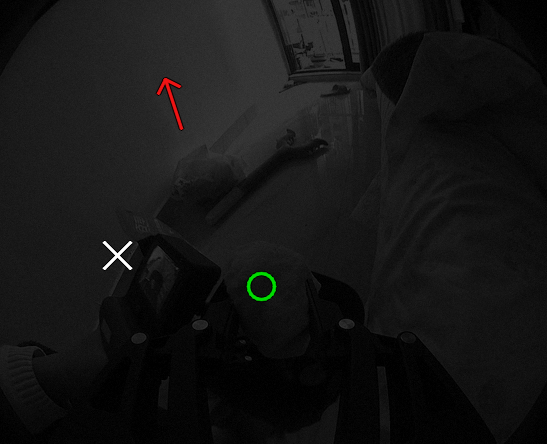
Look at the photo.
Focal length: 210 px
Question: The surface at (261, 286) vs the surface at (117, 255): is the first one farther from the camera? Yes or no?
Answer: no

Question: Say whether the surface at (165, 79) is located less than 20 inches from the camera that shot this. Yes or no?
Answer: no

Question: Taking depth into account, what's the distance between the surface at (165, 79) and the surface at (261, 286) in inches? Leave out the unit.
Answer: 39.9

